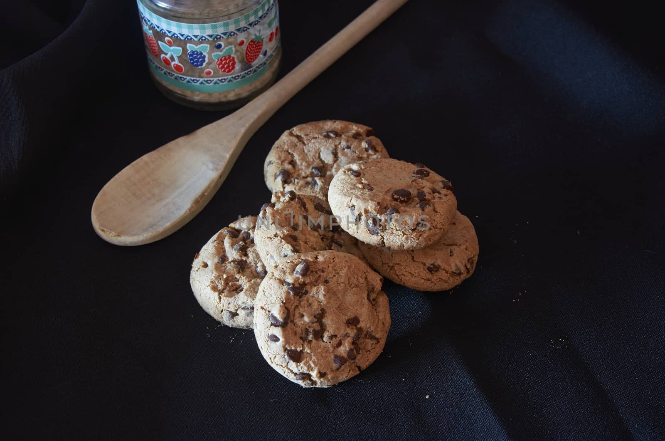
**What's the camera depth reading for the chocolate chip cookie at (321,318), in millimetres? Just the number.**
405

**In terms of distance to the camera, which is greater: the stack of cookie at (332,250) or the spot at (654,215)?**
spot at (654,215)

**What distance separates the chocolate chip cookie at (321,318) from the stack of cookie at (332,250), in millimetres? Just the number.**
35

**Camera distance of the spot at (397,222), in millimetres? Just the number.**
412

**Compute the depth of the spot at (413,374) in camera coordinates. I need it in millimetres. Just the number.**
428

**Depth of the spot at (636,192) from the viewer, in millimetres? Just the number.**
501

